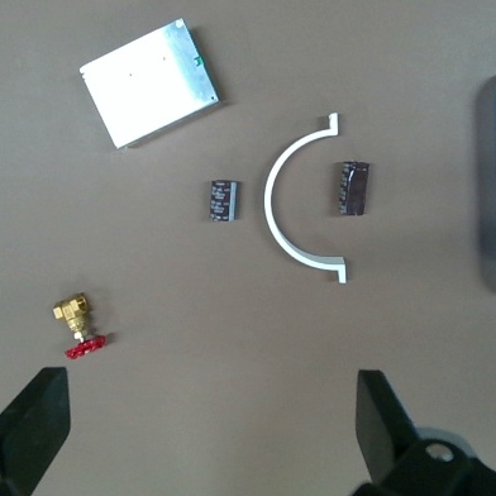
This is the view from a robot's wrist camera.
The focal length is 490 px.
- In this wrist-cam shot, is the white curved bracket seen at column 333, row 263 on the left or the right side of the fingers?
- The white curved bracket seen at column 333, row 263 lies to the gripper's right.
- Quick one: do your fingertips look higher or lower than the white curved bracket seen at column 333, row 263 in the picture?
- The fingertips are lower in the picture.
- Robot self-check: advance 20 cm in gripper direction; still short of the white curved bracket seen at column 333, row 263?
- yes
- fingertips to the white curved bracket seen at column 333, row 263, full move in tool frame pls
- In the gripper frame, the offset from the fingertips to the white curved bracket seen at column 333, row 263 is 11.7 cm right, 3.7 cm down and 42.0 cm forward.
